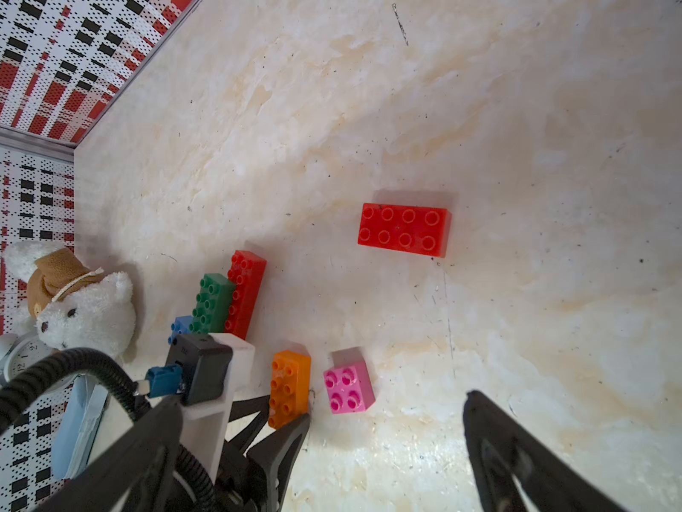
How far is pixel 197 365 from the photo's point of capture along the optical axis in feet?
0.523

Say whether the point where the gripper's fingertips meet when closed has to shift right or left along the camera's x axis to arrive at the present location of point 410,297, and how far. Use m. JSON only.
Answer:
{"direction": "right", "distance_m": 0.062}

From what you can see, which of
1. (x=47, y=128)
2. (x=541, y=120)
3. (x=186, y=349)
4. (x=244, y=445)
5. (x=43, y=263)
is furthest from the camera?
(x=47, y=128)

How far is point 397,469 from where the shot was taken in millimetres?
232

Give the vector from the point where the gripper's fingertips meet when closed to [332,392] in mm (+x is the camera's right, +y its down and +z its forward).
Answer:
(0, 56, 145)

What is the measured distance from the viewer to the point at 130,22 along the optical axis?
460 millimetres

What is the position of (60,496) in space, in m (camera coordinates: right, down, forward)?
(-0.060, 0.048, 0.056)

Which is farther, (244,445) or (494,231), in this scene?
(244,445)

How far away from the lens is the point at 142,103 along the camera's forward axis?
0.475 m

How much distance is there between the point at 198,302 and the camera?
0.297 meters

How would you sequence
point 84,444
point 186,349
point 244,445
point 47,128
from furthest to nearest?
point 47,128 → point 84,444 → point 244,445 → point 186,349

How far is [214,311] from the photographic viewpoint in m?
0.291

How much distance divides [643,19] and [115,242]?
0.680 m

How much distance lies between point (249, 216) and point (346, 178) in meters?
0.129

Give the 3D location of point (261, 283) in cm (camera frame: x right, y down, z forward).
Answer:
(-8.9, 2.9, 31.2)

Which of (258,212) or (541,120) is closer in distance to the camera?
(541,120)

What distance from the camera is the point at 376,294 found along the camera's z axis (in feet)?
0.812

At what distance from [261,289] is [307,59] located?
0.235 metres

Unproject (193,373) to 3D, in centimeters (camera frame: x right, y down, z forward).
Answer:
(-8.6, 6.3, 16.0)

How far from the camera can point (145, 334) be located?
423 millimetres

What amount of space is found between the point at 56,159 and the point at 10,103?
0.136 meters

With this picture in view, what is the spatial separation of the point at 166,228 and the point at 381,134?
344 mm

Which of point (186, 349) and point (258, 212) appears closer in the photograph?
point (186, 349)

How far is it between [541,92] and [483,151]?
0.046 meters

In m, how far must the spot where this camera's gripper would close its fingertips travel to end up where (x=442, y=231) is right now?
0.150

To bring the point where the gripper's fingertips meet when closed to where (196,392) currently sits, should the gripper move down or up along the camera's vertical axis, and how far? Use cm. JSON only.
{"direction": "down", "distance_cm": 2.6}

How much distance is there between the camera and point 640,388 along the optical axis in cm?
17.3
